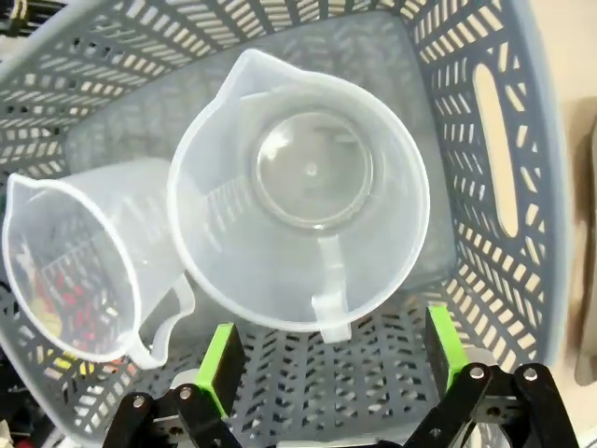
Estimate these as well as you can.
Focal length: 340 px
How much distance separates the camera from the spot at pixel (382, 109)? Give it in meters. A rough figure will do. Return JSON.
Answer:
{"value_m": 0.11}
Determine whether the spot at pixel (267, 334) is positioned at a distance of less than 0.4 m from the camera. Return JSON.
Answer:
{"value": true}
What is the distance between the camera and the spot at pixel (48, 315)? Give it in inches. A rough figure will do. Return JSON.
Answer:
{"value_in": 6}
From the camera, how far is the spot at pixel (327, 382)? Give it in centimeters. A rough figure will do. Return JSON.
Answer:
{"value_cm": 18}
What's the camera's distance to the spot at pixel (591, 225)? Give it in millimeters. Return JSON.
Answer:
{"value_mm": 220}
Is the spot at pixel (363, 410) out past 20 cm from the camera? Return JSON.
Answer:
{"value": false}
